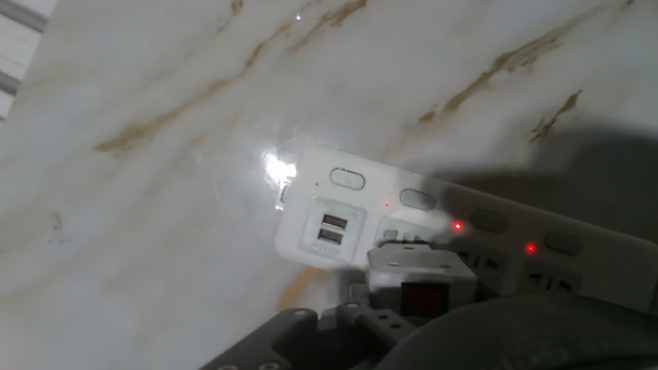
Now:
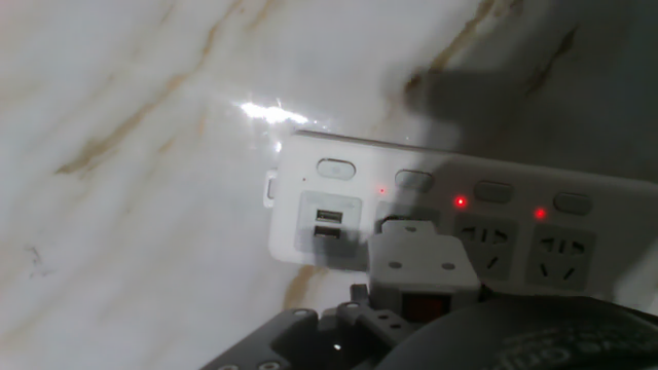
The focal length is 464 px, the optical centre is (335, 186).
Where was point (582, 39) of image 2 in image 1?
[584, 101]
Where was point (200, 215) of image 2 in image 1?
[216, 208]
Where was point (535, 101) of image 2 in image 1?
[537, 150]
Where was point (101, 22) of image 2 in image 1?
[163, 26]
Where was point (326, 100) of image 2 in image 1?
[347, 121]
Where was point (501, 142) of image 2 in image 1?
[502, 182]
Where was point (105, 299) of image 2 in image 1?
[111, 275]
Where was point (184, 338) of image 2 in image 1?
[177, 325]
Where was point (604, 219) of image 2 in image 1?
[591, 263]
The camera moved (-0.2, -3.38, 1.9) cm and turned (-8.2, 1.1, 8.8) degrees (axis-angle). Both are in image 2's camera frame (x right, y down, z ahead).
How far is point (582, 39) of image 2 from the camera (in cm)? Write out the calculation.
Match in image 1: (584, 101)
Lens distortion: small
Corrected for the turn = (584, 101) rotated by (8.2, -1.1, -8.8) degrees = (562, -7)
Parallax in y = -7 - 39 = -46 px
Pixels from centre = -7 - 186 = -193 px
Depth = (focal length * move down - pixels from centre * move ahead) / parallax = (464 * (-3.38) - (-193) * 1.9) / (-46) = (-1568.32 - (-366.7)) / (-46) = -1201.62 / (-46) = 26.1 cm
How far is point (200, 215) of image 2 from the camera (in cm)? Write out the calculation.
Match in image 1: (216, 208)
Lens distortion: small
Corrected for the turn = (216, 208) rotated by (8.2, -1.1, -8.8) degrees = (206, 160)
Parallax in y = 160 - 215 = -55 px
Pixels from centre = 160 - 186 = -26 px
Depth = (focal length * move down - pixels from centre * move ahead) / parallax = (464 * (-3.38) - (-26) * 1.9) / (-55) = (-1568.32 - (-49.4)) / (-55) = -1518.92 / (-55) = 27.6 cm
